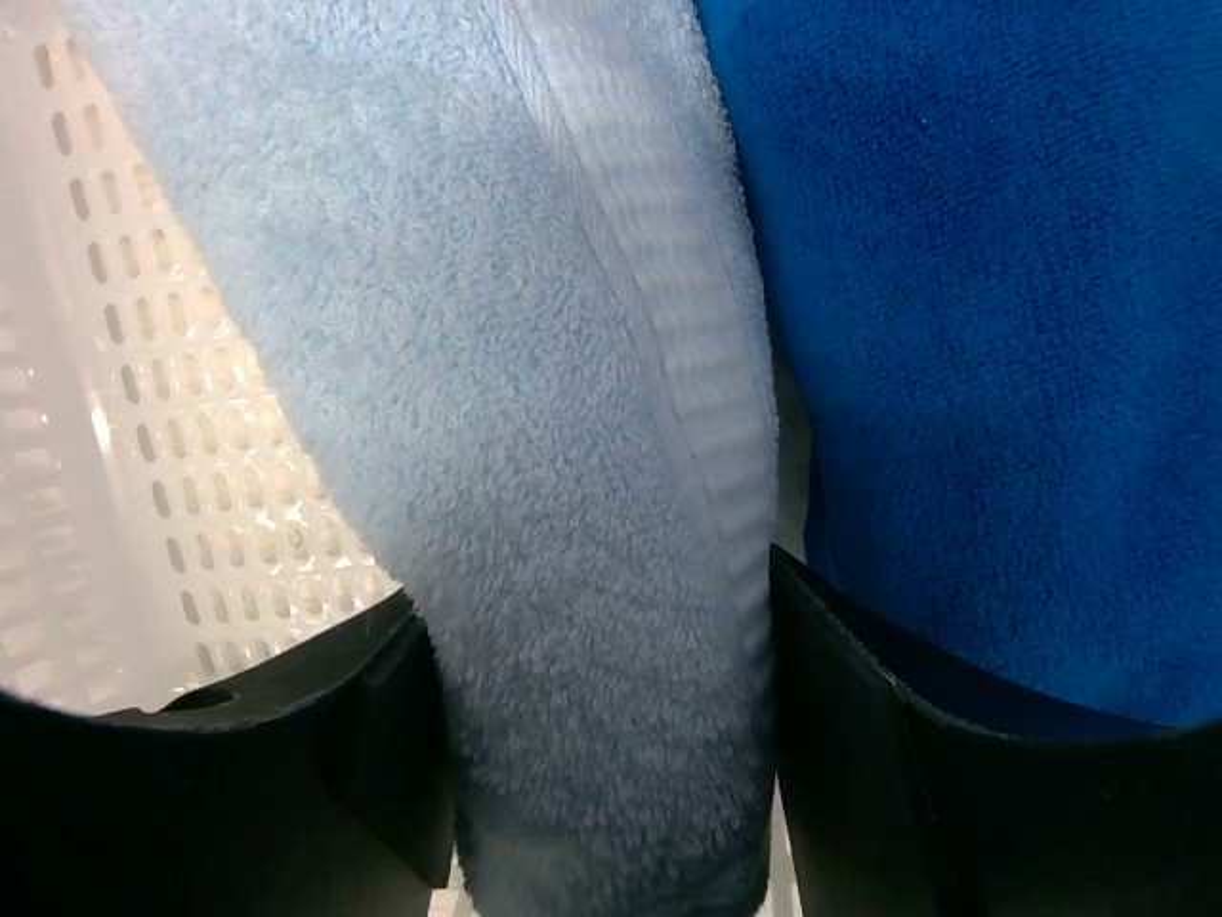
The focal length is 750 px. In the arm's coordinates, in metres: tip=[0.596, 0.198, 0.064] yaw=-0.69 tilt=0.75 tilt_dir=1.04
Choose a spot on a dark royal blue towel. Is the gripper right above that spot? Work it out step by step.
Dark royal blue towel: pixel (974, 325)
Where the gripper would land: (619, 560)
Gap right in the picture ~ 0.059 m
Gap up in the picture ~ 0.045 m
Picture right, in the arm's axes = (cos(yaw), sin(yaw)) = (cos(-0.69), sin(-0.69)) = (0.771, -0.637)
Picture up, in the arm's axes = (-sin(yaw), cos(yaw)) = (0.637, 0.771)
Move = gap right * picture right + gap up * picture up = 0.059 * (0.771, -0.637) + 0.045 * (0.637, 0.771) = (0.074, -0.003) m
New position = tip + move = (0.596, 0.198) + (0.074, -0.003) = (0.670, 0.195) m
Distance to move = sqrt(0.074**2 + (-0.003)**2) = 0.074 m
Lined up (within 0.02 m)? 0.074 >= 0.02, so no
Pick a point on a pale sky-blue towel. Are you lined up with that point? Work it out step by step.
Pale sky-blue towel: pixel (554, 478)
Where the gripper would land: (619, 560)
Gap right in the picture ~ 0.001 m
Gap up in the picture ~ 0.024 m
Picture right, in the arm's axes = (cos(yaw), sin(yaw)) = (cos(-0.69), sin(-0.69)) = (0.771, -0.637)
Picture up, in the arm's axes = (-sin(yaw), cos(yaw)) = (0.637, 0.771)
Move = gap right * picture right + gap up * picture up = 0.001 * (0.771, -0.637) + 0.024 * (0.637, 0.771) = (0.016, 0.018) m
New position = tip + move = (0.596, 0.198) + (0.016, 0.018) = (0.612, 0.216) m
Distance to move = sqrt(0.016**2 + 0.018**2) = 0.024 m
Lined up (within 0.02 m)? 0.024 >= 0.02, so no
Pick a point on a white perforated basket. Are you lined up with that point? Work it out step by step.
White perforated basket: pixel (115, 383)
Where the gripper would land: (619, 560)
Gap right in the picture ~ -0.139 m
Gap up in the picture ~ 0.035 m
Picture right, in the arm's axes = (cos(yaw), sin(yaw)) = (cos(-0.69), sin(-0.69)) = (0.771, -0.637)
Picture up, in the arm's axes = (-sin(yaw), cos(yaw)) = (0.637, 0.771)
Move = gap right * picture right + gap up * picture up = -0.139 * (0.771, -0.637) + 0.035 * (0.637, 0.771) = (-0.085, 0.116) m
New position = tip + move = (0.596, 0.198) + (-0.085, 0.116) = (0.511, 0.314) m
Distance to move = sqrt((-0.085)**2 + 0.116**2) = 0.144 m
Lined up (within 0.02 m)? 0.144 >= 0.02, so no
